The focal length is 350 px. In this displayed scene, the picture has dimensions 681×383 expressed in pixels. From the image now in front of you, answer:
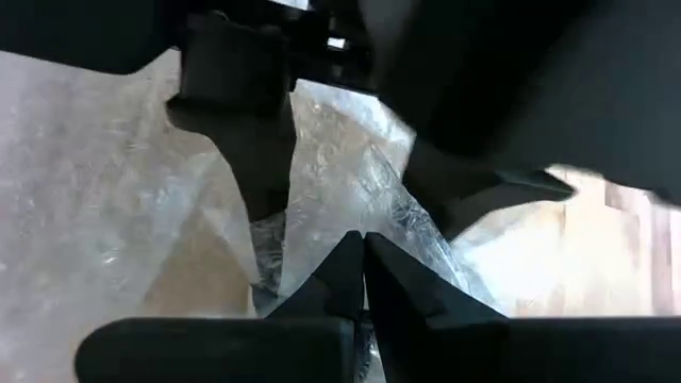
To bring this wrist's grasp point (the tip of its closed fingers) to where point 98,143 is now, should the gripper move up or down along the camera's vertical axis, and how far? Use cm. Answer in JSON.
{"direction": "up", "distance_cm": 3.7}

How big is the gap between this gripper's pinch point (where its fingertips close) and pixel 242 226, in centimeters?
6.1

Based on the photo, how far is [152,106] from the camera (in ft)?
0.437

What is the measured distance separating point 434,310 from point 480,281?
142 millimetres

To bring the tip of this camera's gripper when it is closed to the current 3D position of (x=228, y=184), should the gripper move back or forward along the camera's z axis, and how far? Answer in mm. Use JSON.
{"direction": "forward", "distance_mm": 32}

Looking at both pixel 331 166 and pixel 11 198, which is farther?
pixel 331 166

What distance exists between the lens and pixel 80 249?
12.1 cm

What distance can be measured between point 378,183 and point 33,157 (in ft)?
0.440

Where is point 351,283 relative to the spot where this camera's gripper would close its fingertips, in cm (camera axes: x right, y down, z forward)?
(-0.8, 0.0, -3.8)

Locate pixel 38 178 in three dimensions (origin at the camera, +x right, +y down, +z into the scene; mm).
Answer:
(-105, -5, 118)

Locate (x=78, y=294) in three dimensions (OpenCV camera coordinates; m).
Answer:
(-0.092, 0.035, 0.120)

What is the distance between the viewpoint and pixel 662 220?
25.5cm

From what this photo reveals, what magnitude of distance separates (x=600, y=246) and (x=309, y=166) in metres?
0.206

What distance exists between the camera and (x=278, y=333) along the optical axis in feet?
0.114

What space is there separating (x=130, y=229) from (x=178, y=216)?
1.7 cm

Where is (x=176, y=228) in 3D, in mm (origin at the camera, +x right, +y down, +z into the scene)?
(-64, 14, 133)

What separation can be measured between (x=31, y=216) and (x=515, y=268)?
8.83 inches

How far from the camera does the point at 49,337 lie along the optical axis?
0.115 metres

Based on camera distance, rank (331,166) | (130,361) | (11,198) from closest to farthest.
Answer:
(130,361)
(11,198)
(331,166)

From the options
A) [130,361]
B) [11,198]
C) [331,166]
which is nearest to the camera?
[130,361]

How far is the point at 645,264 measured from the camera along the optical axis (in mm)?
244

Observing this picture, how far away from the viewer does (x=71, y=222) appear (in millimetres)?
121

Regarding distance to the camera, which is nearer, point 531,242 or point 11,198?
point 11,198

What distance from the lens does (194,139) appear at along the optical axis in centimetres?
13.8

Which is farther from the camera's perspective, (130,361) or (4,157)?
(4,157)

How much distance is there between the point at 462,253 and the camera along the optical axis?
0.184m
